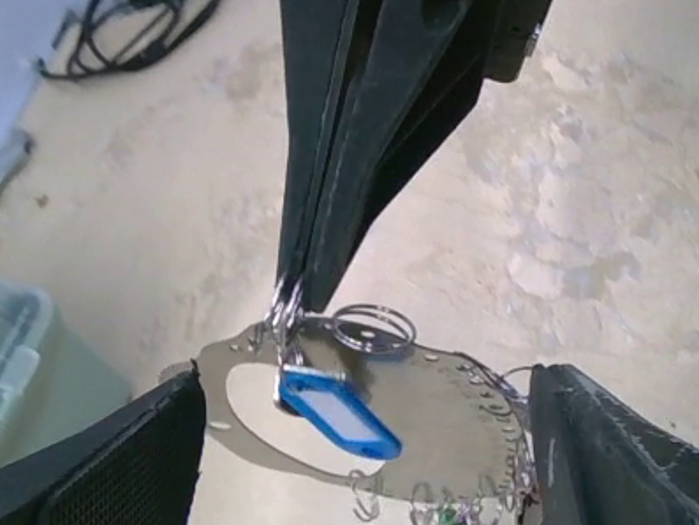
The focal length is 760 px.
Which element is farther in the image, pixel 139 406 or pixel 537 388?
pixel 537 388

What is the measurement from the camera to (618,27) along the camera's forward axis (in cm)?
56.1

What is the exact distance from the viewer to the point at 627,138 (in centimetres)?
50.0

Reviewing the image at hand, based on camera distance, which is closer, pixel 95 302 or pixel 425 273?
pixel 425 273

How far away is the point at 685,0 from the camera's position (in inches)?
21.58

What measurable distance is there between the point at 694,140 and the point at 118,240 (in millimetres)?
464

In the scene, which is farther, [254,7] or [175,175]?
[254,7]

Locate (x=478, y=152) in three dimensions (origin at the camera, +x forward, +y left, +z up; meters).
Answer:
(0.549, -0.095, 0.081)

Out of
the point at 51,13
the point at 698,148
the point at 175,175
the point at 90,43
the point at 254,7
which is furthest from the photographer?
the point at 51,13

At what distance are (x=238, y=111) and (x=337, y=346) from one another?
54.4 centimetres

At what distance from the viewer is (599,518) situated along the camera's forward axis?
0.10 metres

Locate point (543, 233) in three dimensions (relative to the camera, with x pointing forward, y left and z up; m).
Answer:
(0.485, -0.127, 0.019)

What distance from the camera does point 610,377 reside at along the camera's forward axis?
414mm

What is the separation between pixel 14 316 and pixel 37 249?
0.26 meters

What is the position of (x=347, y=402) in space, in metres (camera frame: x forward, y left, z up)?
(0.188, 0.000, -0.034)

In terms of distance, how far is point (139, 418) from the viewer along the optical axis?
12.0 cm

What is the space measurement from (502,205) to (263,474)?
0.771 ft

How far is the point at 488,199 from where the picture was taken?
1.707 ft

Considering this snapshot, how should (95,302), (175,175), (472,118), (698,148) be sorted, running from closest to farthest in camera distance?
(698,148) < (472,118) < (95,302) < (175,175)

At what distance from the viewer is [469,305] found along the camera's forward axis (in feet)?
1.57

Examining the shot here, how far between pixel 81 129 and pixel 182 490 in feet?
2.37

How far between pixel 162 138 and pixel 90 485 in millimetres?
657

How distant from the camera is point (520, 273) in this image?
1.562 feet
